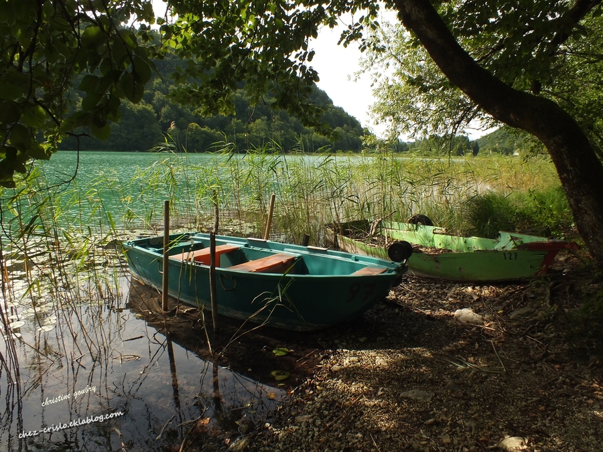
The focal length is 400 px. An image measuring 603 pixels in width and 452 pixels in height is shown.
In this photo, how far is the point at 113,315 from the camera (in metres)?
5.28

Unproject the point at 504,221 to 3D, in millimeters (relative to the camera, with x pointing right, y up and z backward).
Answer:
(3683, 85, -7316)

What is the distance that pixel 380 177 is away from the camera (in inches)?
290

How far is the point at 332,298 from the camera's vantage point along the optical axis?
433 cm

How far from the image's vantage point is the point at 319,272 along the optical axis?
5.29 metres

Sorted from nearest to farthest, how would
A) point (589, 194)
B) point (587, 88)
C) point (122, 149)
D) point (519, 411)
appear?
point (519, 411) < point (589, 194) < point (587, 88) < point (122, 149)

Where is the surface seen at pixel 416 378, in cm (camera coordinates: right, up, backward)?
(96, -127, -336)

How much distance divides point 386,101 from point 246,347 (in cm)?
764

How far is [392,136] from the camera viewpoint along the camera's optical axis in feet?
30.7

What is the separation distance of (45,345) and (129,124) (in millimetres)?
22542

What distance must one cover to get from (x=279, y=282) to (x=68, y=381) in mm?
2214

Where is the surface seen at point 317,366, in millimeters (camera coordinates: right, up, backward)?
(159, -1359, -3900)

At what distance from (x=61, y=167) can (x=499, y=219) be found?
2172cm

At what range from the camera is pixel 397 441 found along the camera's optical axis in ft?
8.61

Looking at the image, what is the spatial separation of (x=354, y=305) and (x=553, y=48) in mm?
3309

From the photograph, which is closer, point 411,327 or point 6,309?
point 6,309

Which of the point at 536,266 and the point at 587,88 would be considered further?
the point at 587,88

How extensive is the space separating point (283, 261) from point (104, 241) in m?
2.18

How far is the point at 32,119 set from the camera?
1.40 metres

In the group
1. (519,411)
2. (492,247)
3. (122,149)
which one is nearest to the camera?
(519,411)

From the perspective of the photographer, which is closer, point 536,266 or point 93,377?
point 93,377

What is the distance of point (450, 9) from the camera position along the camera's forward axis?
16.9 feet

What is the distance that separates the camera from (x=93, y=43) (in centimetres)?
129
